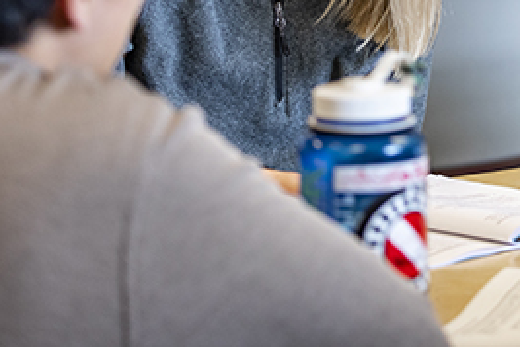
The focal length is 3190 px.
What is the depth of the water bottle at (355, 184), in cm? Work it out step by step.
Opposite edges: (400, 51), (399, 273)
Actual size ~ 15.7 cm
Size in pixels = sqrt((400 - 399)**2 + (273 - 51)**2) = 222 px
Distance = focal length * actual size / size in pixels = 3190 * 15.7 / 222 = 225.6 cm
